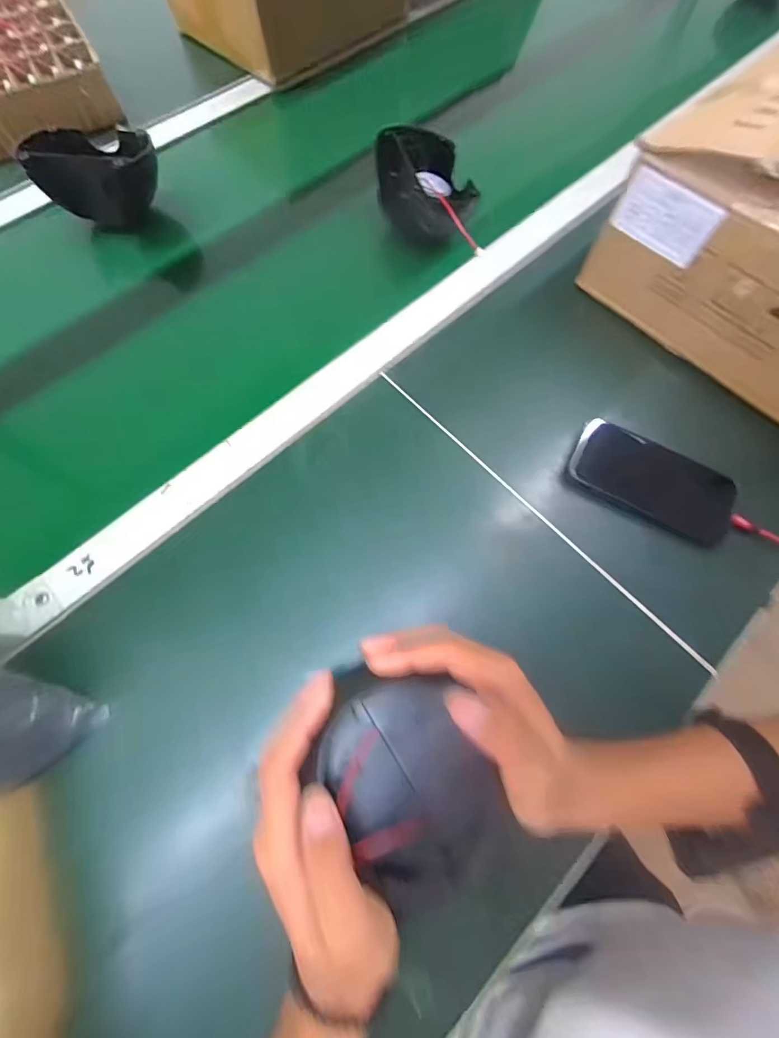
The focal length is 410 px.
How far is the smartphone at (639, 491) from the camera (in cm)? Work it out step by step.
Opposite edges: (575, 444), (730, 520)
Physical size across the view ~ 16.1 cm
Apparent size = sqrt((730 - 575)**2 + (520 - 444)**2) = 173 px
Distance = focal length * physical size / apparent size = 410 * 16.1 / 173 = 38.2 cm
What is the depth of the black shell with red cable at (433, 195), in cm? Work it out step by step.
Opposite edges: (427, 128), (427, 250)
Physical size across the view ~ 13.3 cm
Apparent size = 250 - 128 = 122 px
Distance = focal length * physical size / apparent size = 410 * 13.3 / 122 = 44.7 cm
